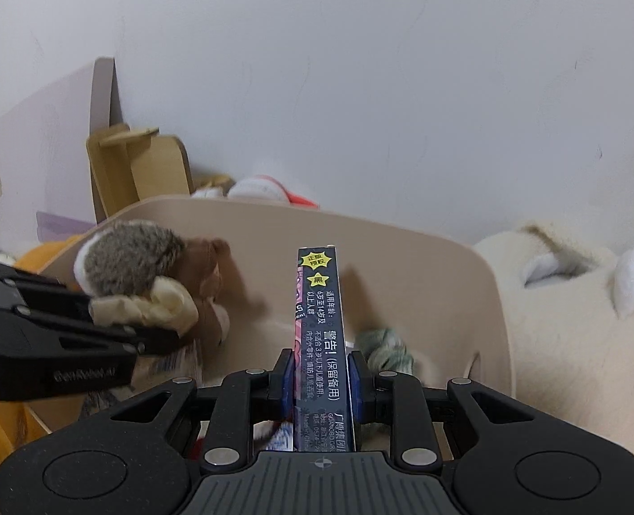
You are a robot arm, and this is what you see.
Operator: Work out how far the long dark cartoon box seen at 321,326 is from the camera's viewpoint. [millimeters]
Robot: It's 137 mm away.
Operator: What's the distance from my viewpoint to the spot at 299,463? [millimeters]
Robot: Looks like 52 mm.
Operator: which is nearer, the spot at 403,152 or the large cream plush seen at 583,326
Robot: Closer: the large cream plush seen at 583,326
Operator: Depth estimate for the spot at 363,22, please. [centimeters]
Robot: Roughly 29.6 cm from the viewpoint.
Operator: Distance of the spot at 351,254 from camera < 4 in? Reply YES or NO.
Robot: NO.
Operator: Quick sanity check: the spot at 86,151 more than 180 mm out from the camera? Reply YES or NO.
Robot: YES.
